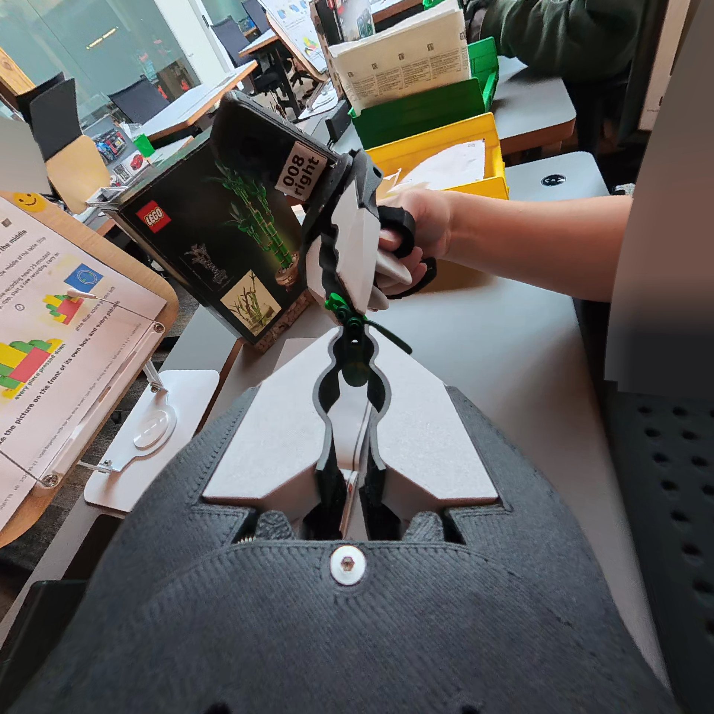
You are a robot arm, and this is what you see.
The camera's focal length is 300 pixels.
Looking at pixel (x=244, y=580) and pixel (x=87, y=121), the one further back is pixel (x=87, y=121).
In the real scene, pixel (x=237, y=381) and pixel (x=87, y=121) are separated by four thousand eight hundred seventy-two millimetres, point to point.
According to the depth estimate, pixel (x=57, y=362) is three hundred twenty-two millimetres from the camera.
